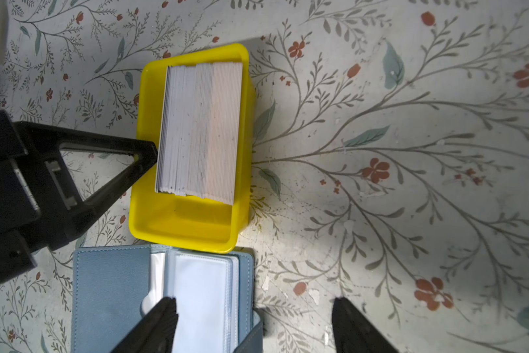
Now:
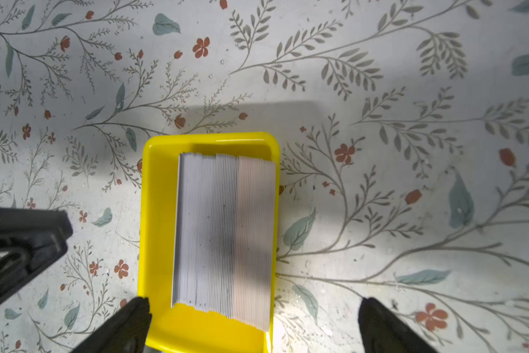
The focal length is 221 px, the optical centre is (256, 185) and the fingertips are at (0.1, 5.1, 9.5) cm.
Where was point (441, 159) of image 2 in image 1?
[374, 34]
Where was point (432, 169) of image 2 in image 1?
[367, 44]
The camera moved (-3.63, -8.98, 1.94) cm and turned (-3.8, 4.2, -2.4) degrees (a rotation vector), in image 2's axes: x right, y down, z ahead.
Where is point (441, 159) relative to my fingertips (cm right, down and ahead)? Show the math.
Same point in image 1: (374, 34)
Lens distortion: small
Corrected for the turn = (374, 34) rotated by (3.8, -4.2, 2.4) degrees = (365, 23)
Shift in y = 23 − 159 = -136 px
Pixels from centre = 23 − 185 = -162 px
Depth = (focal length × move down − pixels from centre × move ahead) ÷ shift = (221 × (-8.98) − (-162) × 1.94) ÷ (-136) = (-1984.58 − (-314.28)) ÷ (-136) = -1670.3 ÷ (-136) = 12.3 cm
Right of the camera ≈ 10.4 cm
Down from the camera ≈ -1.3 cm
From the fingertips = (right, down, depth) − fingertips = (10.4, -1.3, 12.3) − (0.1, 5.1, 9.5) = (10.3, -6.4, 2.8) cm
Is that point where the fingertips would close? no
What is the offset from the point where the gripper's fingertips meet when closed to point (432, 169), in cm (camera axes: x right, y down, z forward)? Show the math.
Same point in image 1: (367, 44)
Lens distortion: small
Corrected for the turn = (367, 44) rotated by (3.8, -4.2, 2.4) degrees = (358, 33)
Shift in y = 33 − 169 = -136 px
Pixels from centre = 33 − 185 = -152 px
Depth = (focal length × move down − pixels from centre × move ahead) ÷ shift = (221 × (-8.98) − (-152) × 1.94) ÷ (-136) = (-1984.58 − (-294.88)) ÷ (-136) = -1689.7 ÷ (-136) = 12.4 cm
Right of the camera = (x − centre x) × depth ÷ focal length = (432 − 256) × 12.4 ÷ 221 = 9.9 cm
Down from the camera = (y − centre y) × depth ÷ focal length = (169 − 185) × 12.4 ÷ 221 = -0.9 cm
From the fingertips = (right, down, depth) − fingertips = (9.9, -0.9, 12.4) − (0.1, 5.1, 9.5) = (9.8, -6.0, 2.9) cm
Is that point where the fingertips would close? no
